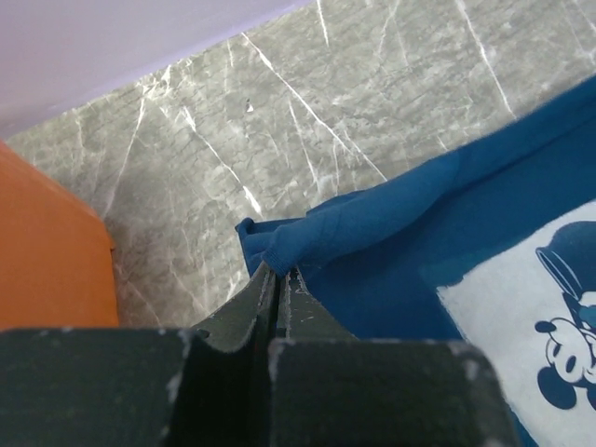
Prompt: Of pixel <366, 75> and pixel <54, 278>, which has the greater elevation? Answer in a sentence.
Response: Of pixel <366, 75> and pixel <54, 278>, pixel <54, 278> is higher.

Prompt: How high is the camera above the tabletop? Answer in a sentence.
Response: The camera is 11.8 in above the tabletop.

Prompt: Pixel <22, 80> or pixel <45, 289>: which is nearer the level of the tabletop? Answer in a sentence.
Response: Of pixel <22, 80> and pixel <45, 289>, pixel <22, 80> is lower.

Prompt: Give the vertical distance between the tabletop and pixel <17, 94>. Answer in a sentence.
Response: Pixel <17, 94> is 1.1 in above the tabletop.

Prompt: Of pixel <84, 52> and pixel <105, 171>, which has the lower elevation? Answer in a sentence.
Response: The one that's lower is pixel <105, 171>.

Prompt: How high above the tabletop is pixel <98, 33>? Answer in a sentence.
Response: Relative to the tabletop, the height of pixel <98, 33> is 2.1 in.

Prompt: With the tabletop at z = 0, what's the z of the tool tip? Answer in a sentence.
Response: The tool tip's height over the tabletop is 6.1 in.

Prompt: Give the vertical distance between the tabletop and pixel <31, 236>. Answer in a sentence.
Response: Measured up from the tabletop, pixel <31, 236> is at 4.5 in.

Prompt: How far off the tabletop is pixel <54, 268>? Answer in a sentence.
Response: Pixel <54, 268> is 3.7 in above the tabletop.

